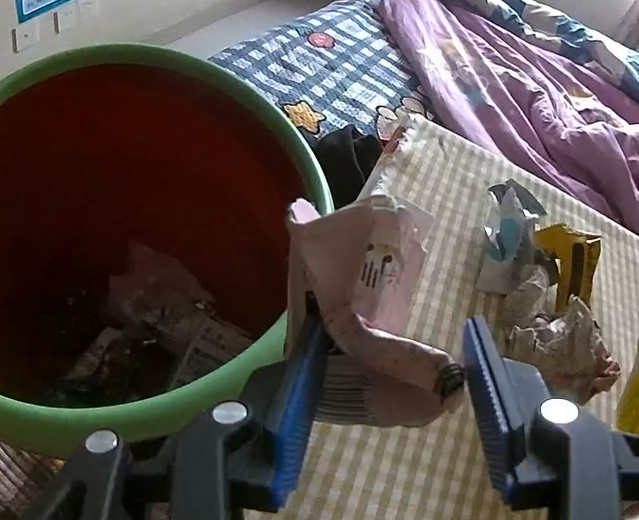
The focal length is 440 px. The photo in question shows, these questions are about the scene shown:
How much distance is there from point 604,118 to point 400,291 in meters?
1.423

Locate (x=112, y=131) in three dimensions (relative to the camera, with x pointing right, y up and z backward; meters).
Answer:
(-0.152, 0.086, -0.283)

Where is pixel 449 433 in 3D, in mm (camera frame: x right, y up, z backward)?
(68, -97, -225)

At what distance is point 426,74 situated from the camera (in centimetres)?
109.8

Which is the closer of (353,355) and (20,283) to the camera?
(353,355)

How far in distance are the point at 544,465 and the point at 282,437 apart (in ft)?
0.156

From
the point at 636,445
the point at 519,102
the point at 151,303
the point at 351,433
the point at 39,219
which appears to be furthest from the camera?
the point at 519,102

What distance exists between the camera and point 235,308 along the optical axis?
1.226 ft

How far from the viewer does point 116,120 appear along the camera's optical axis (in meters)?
0.279

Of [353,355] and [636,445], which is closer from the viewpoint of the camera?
[636,445]

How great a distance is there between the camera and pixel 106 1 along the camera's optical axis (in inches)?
51.58

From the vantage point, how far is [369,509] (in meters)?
0.193

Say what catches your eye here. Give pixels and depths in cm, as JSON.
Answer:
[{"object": "pink wrapper", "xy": [371, 284], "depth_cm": 11.1}]

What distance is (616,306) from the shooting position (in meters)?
0.311

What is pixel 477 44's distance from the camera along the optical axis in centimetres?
129.9

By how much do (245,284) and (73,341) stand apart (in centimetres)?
17.4

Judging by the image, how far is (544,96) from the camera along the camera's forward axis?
42.32 inches

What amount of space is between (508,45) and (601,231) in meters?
1.239
